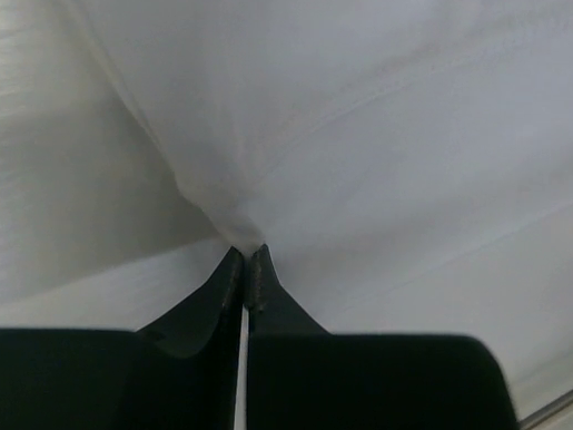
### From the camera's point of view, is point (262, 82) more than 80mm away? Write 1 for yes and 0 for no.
1

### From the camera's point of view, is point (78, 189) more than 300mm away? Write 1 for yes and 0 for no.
0

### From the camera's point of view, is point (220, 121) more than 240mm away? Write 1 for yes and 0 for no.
0

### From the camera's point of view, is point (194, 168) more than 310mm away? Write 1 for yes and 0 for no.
0

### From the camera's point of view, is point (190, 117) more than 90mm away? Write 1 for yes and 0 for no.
1

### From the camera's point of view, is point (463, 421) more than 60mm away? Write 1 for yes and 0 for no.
0

